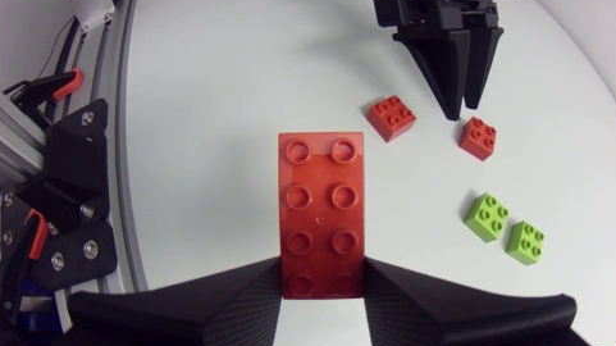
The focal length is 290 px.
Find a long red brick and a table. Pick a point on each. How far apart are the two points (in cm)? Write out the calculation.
Long red brick: pixel (318, 215), depth: about 10.8 cm
Table: pixel (223, 124), depth: about 24.9 cm
Gap in the image plane: about 11.3 cm
Depth gap = 24.9 - 10.8 = 14.1 cm
Distance = sqrt(gap in the image plane^2 + depth gap^2) = sqrt(11.3^2 + 14.1^2) = 18.1 cm
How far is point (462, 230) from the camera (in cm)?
23.7
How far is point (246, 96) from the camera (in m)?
0.26
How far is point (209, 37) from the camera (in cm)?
29.0
